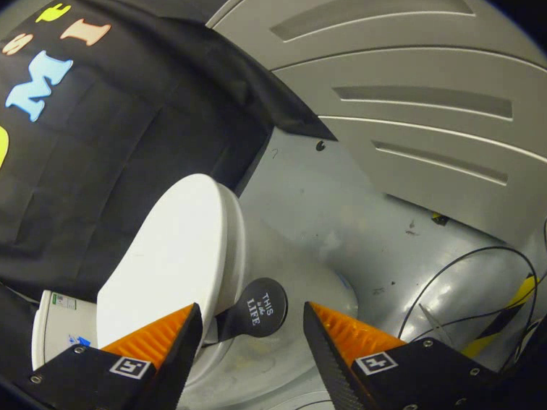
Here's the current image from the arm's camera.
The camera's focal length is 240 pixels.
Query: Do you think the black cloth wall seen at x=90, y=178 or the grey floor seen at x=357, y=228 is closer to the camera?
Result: The grey floor.
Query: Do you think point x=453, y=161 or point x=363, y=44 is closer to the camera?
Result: Point x=363, y=44.
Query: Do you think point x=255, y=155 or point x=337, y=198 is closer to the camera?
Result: Point x=337, y=198.
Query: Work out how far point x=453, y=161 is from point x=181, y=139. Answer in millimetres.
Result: 1018 mm.
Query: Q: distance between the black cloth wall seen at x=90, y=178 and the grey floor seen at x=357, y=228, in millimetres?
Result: 1050 mm.
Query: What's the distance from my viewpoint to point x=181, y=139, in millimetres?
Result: 974 mm.
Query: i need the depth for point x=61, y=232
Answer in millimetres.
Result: 756 mm.
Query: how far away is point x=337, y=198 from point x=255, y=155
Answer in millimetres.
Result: 631 mm.
